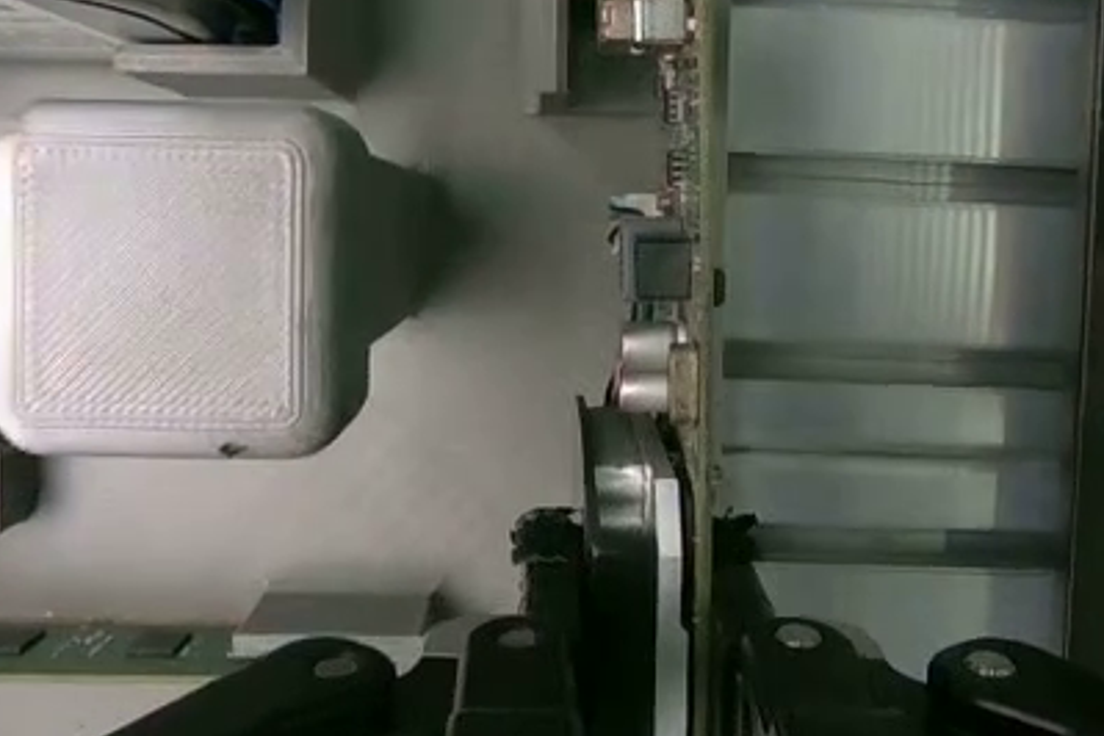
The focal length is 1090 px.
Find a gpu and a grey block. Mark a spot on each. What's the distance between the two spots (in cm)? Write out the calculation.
Gpu: at (670, 278), depth: about 14.6 cm
Grey block: at (181, 272), depth: about 8.4 cm
Offset in the image plane: about 4.3 cm
Depth offset = 14.6 - 8.4 = 6.2 cm
Straight-line distance = sqrt(offset in the image plane^2 + depth offset^2) = sqrt(4.3^2 + 6.2^2) = 7.5 cm
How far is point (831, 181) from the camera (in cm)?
23.1
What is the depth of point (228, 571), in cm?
22.5
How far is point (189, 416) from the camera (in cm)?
8.4
